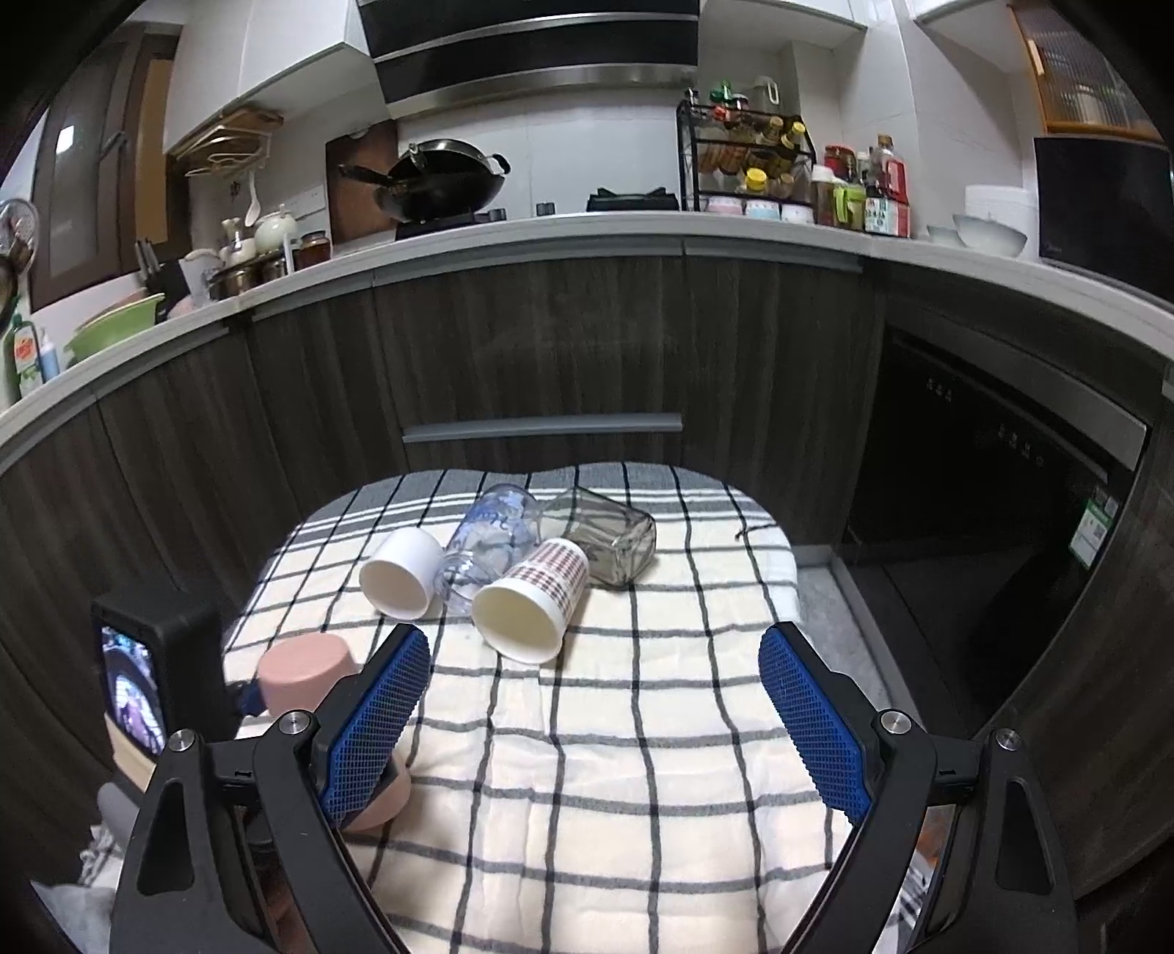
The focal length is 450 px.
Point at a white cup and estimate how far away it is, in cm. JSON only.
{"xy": [523, 610], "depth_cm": 31.6}
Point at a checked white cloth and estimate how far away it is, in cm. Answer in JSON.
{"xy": [621, 796], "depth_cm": 23.7}
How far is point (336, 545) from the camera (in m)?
0.476
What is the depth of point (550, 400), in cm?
87.1
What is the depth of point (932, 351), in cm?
55.7
